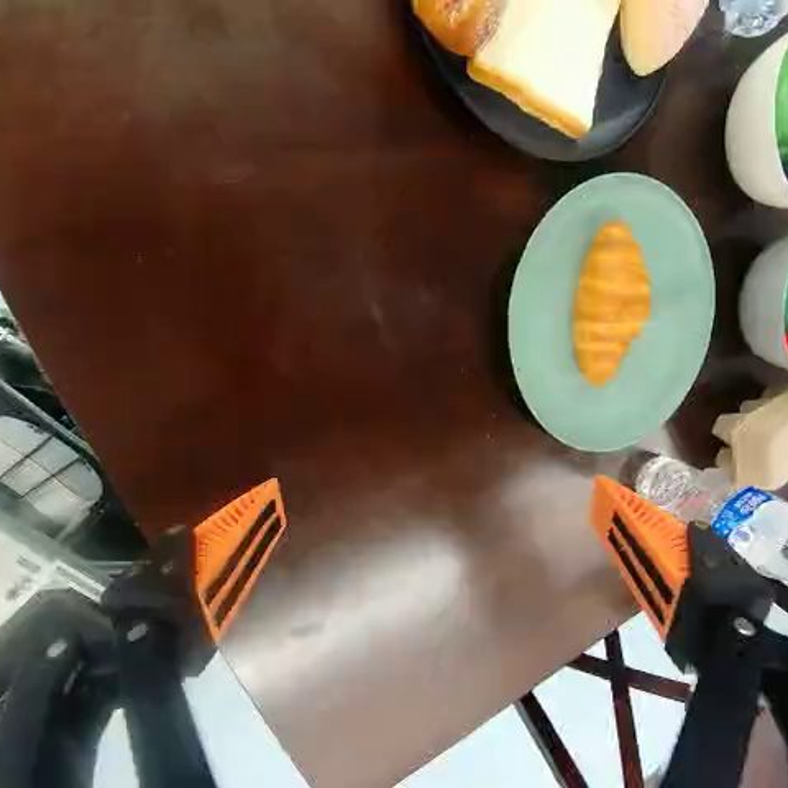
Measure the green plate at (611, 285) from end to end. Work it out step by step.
True size ≈ 26.3 cm
Opposite edges: (611, 173), (611, 452)
Size in the image = 452 - 173 = 279 px
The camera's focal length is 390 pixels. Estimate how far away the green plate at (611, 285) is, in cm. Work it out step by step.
Distance = focal length × true size / size in the image = 390 × 26.3 / 279 = 36.8 cm
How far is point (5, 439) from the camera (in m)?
0.484
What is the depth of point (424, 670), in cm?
38.6
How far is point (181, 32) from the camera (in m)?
0.227
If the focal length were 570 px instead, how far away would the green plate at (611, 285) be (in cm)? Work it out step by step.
Distance = focal length × true size / size in the image = 570 × 26.3 / 279 = 53.7 cm
